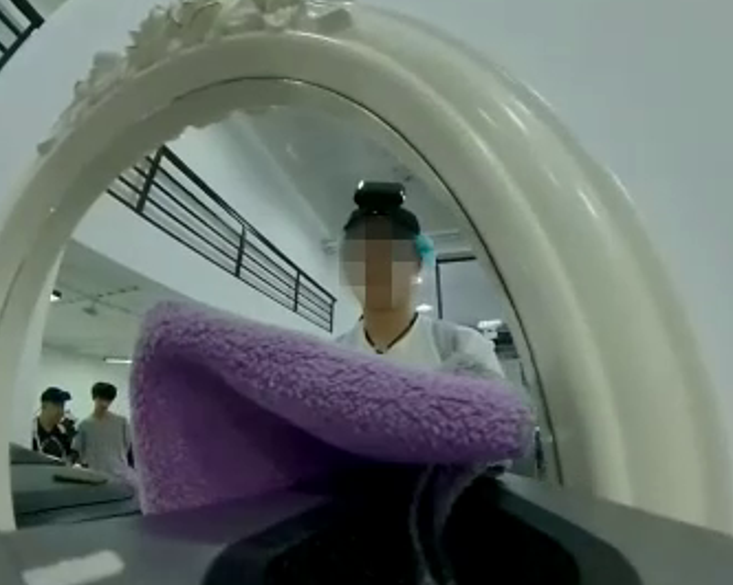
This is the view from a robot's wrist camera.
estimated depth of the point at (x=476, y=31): 140 mm
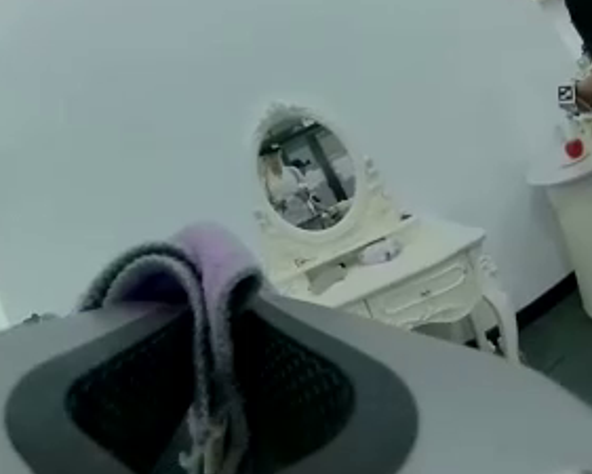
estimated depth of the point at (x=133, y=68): 1466 mm
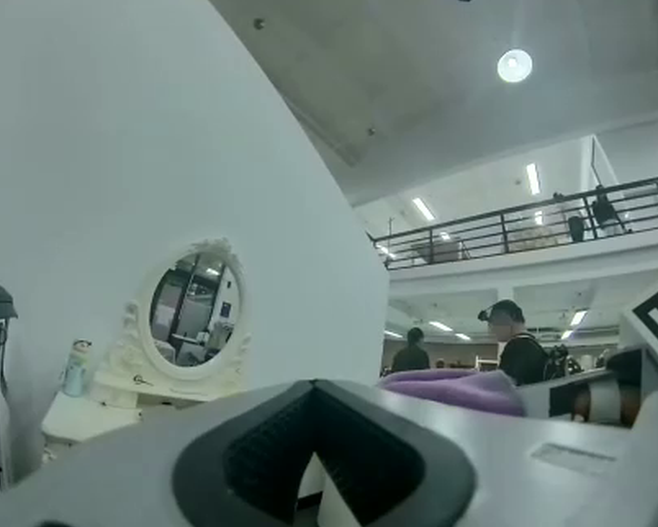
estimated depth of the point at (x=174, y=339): 1022 mm
